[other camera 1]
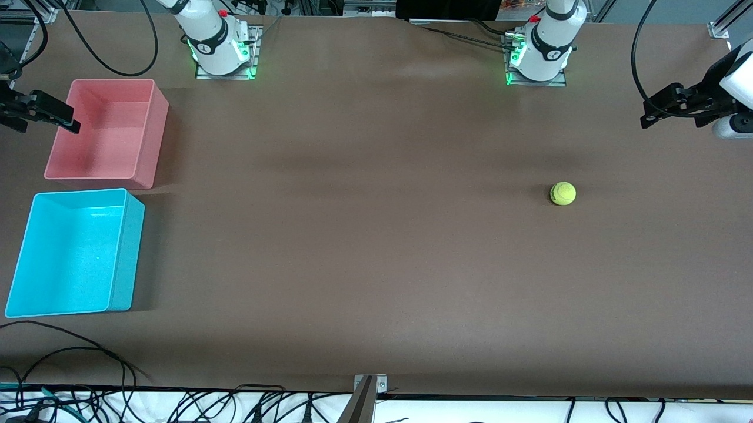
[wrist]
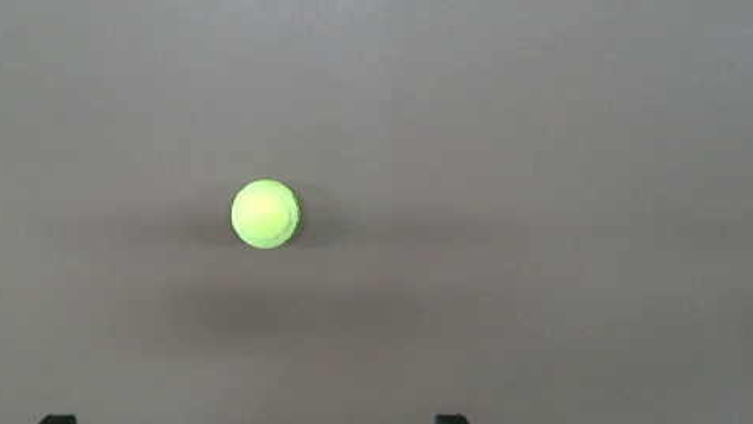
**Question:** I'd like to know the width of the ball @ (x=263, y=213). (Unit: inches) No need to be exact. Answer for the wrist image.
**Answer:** To grasp the ball @ (x=263, y=213), the gripper must open about 3 in.

